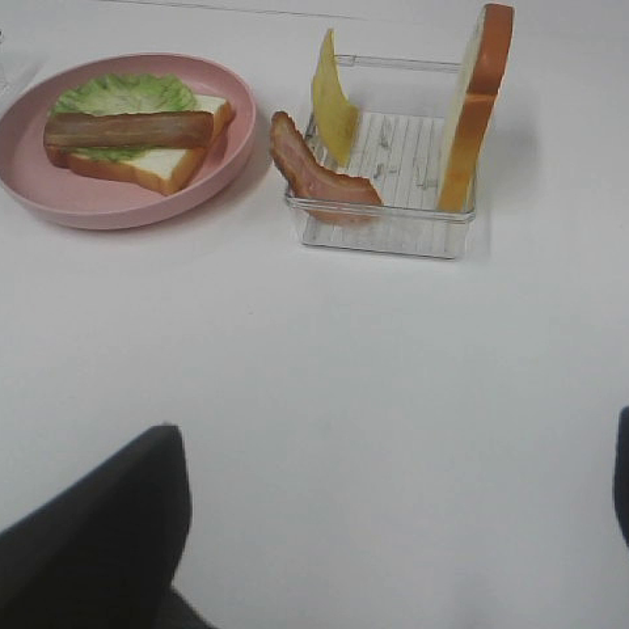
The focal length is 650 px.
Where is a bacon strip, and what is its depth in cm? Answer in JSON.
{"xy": [174, 130], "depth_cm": 51.9}
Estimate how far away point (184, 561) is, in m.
0.339
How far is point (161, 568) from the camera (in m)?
0.106
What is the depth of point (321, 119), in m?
0.514
